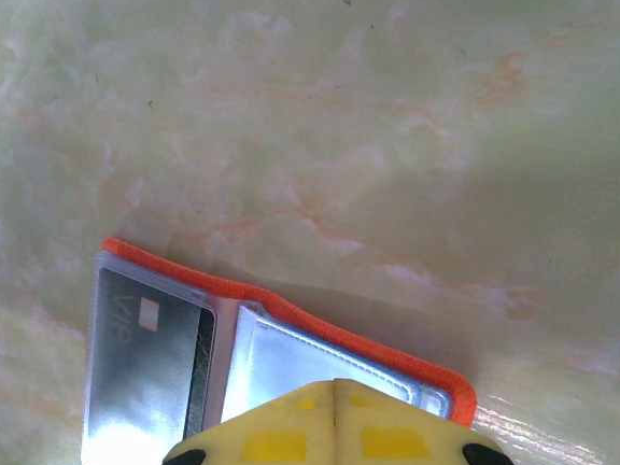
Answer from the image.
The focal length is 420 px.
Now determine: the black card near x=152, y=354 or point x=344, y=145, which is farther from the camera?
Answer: black card near x=152, y=354
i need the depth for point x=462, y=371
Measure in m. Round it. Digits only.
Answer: 0.12
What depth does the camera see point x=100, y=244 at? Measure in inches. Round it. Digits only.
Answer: 7
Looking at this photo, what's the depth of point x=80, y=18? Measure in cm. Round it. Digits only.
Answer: 16
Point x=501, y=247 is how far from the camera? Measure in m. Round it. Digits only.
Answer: 0.11
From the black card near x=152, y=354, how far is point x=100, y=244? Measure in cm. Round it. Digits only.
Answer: 5
